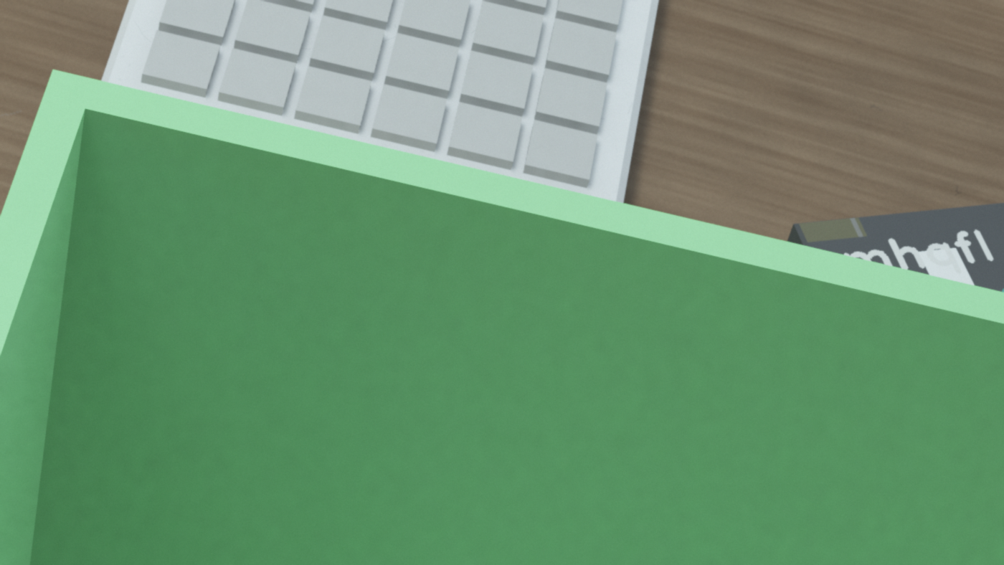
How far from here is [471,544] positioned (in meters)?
0.55

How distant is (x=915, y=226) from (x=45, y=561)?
23.4 centimetres

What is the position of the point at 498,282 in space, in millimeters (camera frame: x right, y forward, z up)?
(-1, 499, 0)

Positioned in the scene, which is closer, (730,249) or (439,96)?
(730,249)

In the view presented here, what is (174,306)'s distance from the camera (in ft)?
1.69

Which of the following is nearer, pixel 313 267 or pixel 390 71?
pixel 313 267

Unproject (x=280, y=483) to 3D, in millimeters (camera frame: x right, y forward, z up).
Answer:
(-37, 542, -34)

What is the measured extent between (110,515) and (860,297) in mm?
143

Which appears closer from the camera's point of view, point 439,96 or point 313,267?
point 313,267

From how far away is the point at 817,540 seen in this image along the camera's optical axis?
1.747 ft

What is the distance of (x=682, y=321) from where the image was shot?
1.639 feet

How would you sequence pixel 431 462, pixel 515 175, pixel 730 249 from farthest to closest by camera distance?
pixel 515 175
pixel 431 462
pixel 730 249

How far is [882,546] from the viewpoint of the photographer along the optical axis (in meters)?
0.53

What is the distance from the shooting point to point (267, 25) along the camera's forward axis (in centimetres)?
80.0

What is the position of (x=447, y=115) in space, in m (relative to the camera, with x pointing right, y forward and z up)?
(-0.013, 0.794, 0.041)

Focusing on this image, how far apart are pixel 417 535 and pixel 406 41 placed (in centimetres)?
27.8

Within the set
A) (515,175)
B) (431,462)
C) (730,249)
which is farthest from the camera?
(515,175)

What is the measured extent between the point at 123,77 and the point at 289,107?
0.04 meters

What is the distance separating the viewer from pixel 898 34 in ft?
2.84

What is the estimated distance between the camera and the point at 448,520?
543 mm

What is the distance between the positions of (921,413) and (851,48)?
363 millimetres

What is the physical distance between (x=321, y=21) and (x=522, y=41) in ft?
0.17

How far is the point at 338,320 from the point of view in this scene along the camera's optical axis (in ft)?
1.68
